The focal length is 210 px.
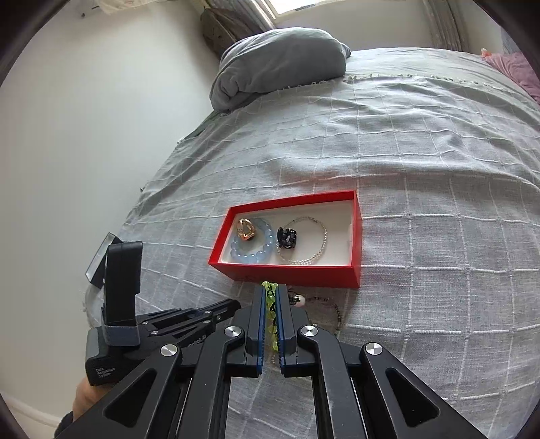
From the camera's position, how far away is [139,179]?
121.9 cm

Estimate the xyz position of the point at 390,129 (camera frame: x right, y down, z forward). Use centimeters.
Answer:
(22.8, -20.6, 31.0)

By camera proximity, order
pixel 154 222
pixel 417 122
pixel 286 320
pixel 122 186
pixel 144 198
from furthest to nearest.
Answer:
pixel 122 186, pixel 144 198, pixel 154 222, pixel 417 122, pixel 286 320

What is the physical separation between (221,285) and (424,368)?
0.286 metres

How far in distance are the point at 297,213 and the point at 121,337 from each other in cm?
22.5

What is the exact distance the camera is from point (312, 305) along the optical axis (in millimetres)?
225

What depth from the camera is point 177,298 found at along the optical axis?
33.4 cm

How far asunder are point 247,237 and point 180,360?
0.693ft

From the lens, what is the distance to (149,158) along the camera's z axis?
4.122 feet

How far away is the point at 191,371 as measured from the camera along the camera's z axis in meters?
0.064

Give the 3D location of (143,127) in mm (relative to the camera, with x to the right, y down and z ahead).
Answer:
(-940, -811, 1165)

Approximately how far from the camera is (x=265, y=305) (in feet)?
0.335

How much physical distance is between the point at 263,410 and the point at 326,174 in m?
0.339

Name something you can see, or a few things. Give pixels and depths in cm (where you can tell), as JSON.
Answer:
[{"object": "green bead bracelet", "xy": [272, 328]}, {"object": "silver chain", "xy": [315, 256]}, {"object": "grey pillow", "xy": [280, 64], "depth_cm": 55.9}, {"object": "dark thin bracelet", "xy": [332, 312]}, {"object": "red box", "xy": [287, 272], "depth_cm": 21.3}, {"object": "gold ring", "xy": [245, 229]}]

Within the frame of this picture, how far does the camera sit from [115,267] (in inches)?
4.59

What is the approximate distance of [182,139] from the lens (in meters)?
1.465

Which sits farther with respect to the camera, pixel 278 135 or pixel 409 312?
pixel 278 135

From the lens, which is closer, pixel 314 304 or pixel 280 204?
pixel 314 304
